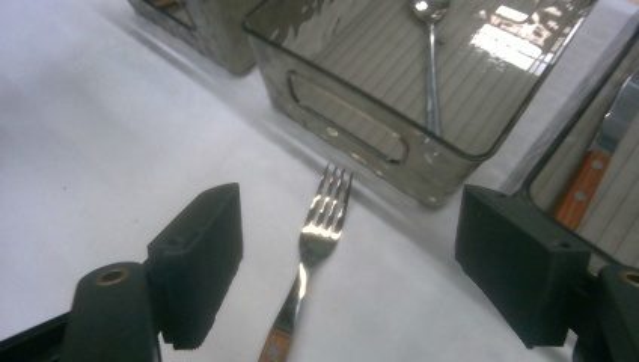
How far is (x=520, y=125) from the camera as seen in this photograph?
23.5 centimetres

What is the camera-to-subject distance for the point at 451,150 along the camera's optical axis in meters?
0.146

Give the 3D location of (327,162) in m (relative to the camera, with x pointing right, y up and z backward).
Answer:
(0.006, 0.013, -0.234)

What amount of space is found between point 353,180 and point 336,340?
101 mm

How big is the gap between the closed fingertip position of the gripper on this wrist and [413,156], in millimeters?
74

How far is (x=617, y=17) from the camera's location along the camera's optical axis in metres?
0.265

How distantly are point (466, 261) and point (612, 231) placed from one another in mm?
175

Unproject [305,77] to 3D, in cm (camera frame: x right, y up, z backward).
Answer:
(-0.8, 5.8, -18.3)

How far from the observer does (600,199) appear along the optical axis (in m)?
0.206

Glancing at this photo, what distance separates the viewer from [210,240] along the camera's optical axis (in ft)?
0.246

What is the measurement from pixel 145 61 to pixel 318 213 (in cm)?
20.9

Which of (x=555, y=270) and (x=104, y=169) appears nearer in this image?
(x=555, y=270)

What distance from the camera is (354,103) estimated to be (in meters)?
0.169

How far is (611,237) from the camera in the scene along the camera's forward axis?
7.74 inches

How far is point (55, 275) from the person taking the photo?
0.215m

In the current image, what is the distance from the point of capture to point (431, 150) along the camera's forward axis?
0.156 metres

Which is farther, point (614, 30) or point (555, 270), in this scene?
point (614, 30)

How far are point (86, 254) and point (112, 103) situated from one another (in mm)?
125

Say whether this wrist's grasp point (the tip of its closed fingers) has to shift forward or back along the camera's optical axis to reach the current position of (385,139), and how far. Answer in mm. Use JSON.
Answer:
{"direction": "forward", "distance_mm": 69}

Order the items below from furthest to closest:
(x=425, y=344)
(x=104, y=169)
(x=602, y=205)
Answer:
1. (x=104, y=169)
2. (x=602, y=205)
3. (x=425, y=344)

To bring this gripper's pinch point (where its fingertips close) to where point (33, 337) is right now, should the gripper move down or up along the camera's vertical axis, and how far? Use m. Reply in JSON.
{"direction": "down", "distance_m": 0.020}

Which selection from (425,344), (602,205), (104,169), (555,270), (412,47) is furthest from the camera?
(412,47)

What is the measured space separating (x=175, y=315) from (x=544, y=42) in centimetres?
31.8

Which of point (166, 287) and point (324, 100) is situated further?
point (324, 100)

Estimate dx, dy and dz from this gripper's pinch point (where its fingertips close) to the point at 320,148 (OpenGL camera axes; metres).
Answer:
(-0.008, 0.030, -0.126)

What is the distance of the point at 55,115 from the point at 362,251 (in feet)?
0.891

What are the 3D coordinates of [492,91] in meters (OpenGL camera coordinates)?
(0.130, 0.068, -0.245)
